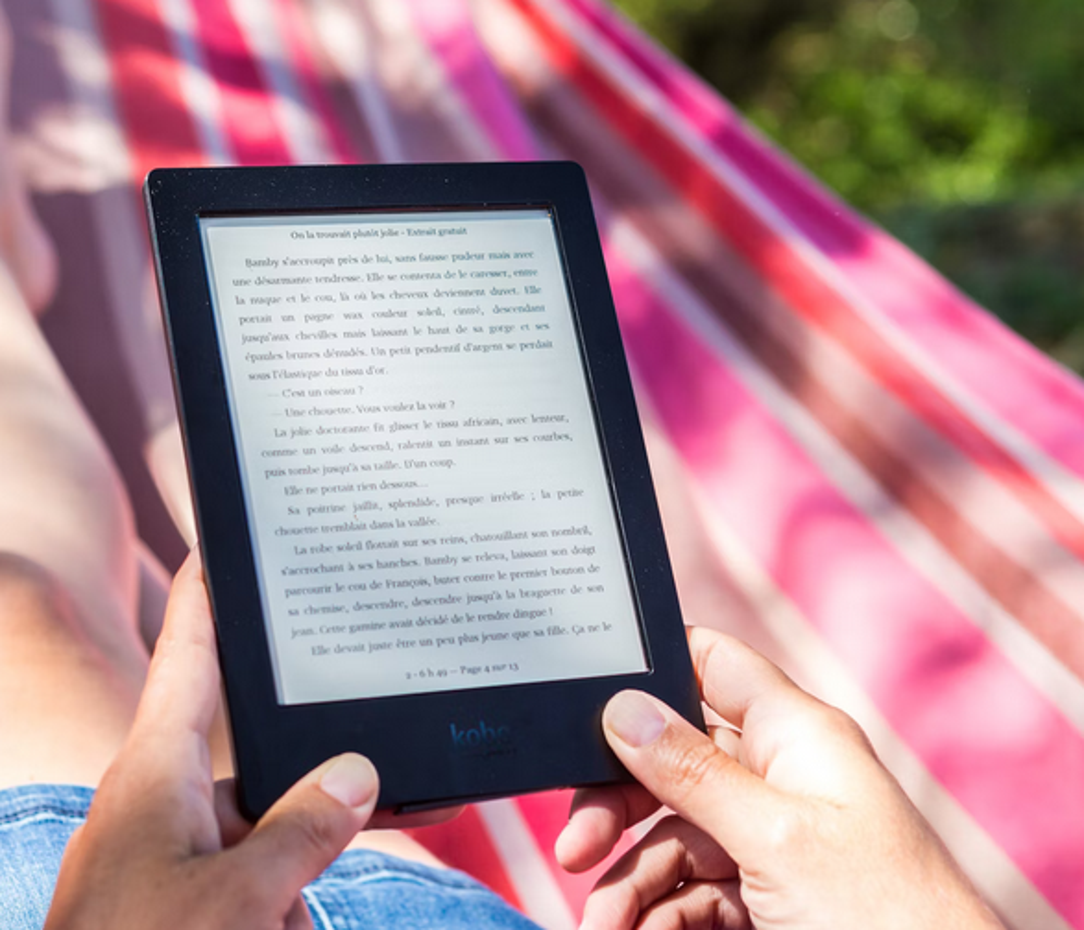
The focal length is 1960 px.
From the camera, how far is the e-reader black bezel in centimetres?
=> 45.9
Point 458,288 — depth in centimetres?
=> 50.8
20 centimeters — is point 512,379 closer than that to the camera?
=> No.
Tell me how far into the scene point 748,667 sits, measured from the camera. Give it in centimetres.
=> 49.1
How far from the e-reader black bezel at pixel 410,722 is point 948,720 in centimetres?
=> 26.4
What depth would a depth sensor at the camera report for point 948,720 in centimetres?
=> 66.1
For the log: distance between point 512,379 and point 458,288 in centimetres?
=> 2.8
